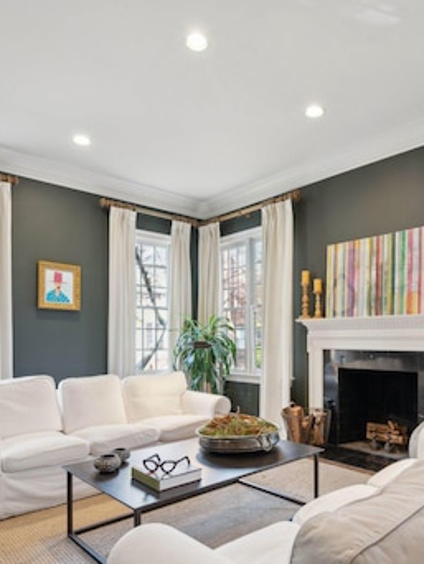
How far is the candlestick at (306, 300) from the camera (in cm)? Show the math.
Opposite edges: (305, 285), (305, 318)
Real size ≈ 34.4 cm
Apparent size = 318 − 285 = 33 px
Focal length ≈ 460 px
Depth = focal length × real size / apparent size = 460 × 34.4 / 33 = 479.5 cm
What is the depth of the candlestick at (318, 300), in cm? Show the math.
Opposite edges: (318, 277), (319, 317)
Real size ≈ 40.6 cm
Apparent size = √((319 − 318)² + (317 − 277)²) = 40 px
Depth = focal length × real size / apparent size = 460 × 40.6 / 40 = 466.9 cm
